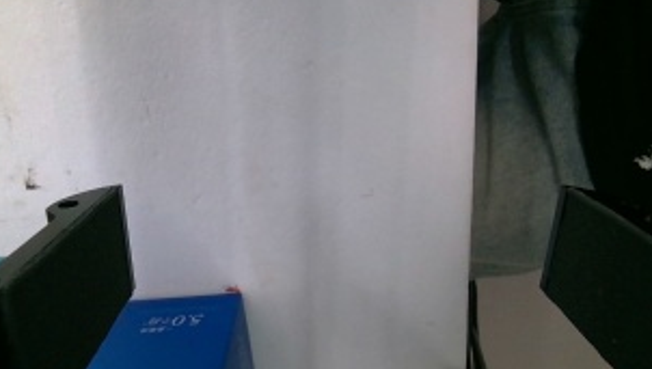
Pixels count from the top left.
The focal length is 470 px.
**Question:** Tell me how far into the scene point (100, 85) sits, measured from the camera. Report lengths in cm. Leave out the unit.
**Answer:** 25.2

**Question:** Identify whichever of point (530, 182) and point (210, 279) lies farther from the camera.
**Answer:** point (530, 182)

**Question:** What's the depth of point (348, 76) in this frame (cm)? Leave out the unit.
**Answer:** 25.9

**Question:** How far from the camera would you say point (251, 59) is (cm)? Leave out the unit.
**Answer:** 25.4

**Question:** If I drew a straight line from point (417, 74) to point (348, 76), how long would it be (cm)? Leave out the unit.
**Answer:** 3.8

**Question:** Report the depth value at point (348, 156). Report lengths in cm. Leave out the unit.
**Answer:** 27.2

